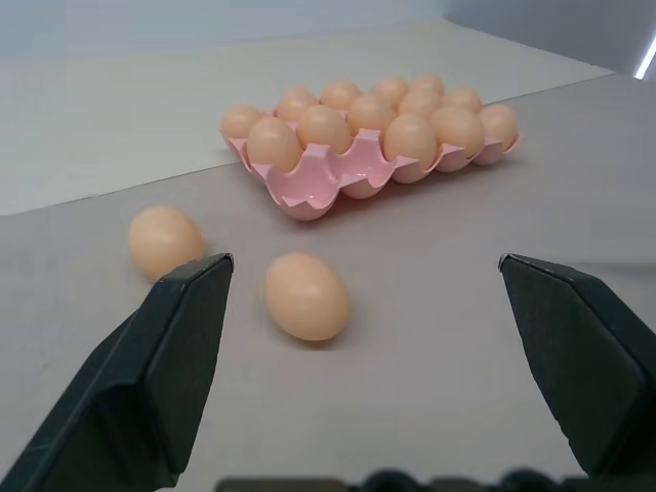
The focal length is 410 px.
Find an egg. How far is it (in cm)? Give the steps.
Position in the image: (305, 294)
Endpoints: (307, 254), (307, 339)
Size in the image = 339 - 254 = 85 px
Actual size ≈ 4.1 cm
Depth = focal length × actual size / size in the image = 410 × 4.1 / 85 = 19.8 cm
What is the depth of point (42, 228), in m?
0.257
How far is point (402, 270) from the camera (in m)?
0.247
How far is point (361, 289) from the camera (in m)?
0.233
